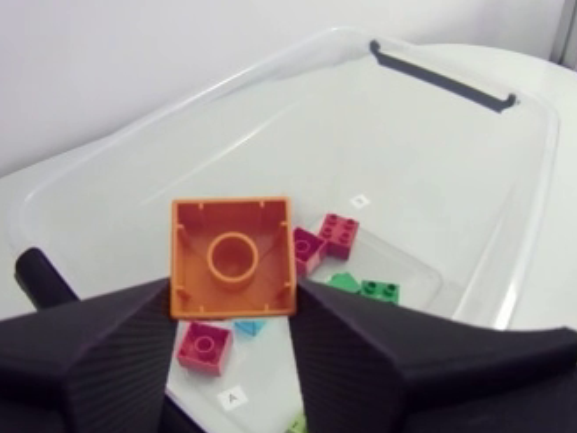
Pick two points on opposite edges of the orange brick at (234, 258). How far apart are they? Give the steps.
Real size ≈ 3.1 cm
Edge pixels: (171, 260), (294, 257)
Size in pixels = sqrt((294 - 171)^2 + (260 - 257)^2) = 123 px
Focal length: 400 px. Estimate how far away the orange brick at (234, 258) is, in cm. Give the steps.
Depth = focal length * real size / size in pixels = 400 * 3.1 / 123 = 10.1 cm
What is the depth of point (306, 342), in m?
0.08
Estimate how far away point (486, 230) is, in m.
0.35
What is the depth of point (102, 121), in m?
0.51
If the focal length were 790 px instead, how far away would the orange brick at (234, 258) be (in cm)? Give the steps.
Depth = focal length * real size / size in pixels = 790 * 3.1 / 123 = 19.9 cm
